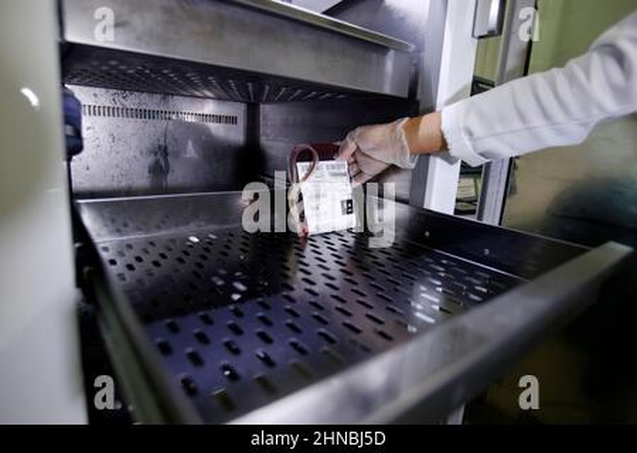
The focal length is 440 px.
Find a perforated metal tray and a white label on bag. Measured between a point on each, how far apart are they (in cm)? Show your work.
Perforated metal tray: at (310, 305), depth ≈ 46.4 cm
White label on bag: at (327, 197), depth ≈ 67.8 cm
Gap in the image plane ≈ 12.9 cm
Depth gap = 67.8 - 46.4 = 21.4 cm
Straight-line distance = √(gap in the image plane² + depth gap²) = √(12.9² + 21.4²) = 25.0 cm
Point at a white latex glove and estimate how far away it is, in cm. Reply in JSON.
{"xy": [375, 150], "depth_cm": 69.8}
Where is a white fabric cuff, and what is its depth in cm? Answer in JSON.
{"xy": [459, 135], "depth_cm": 64.1}
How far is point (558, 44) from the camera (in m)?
1.030
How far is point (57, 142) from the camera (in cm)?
40.8
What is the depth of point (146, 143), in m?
0.795
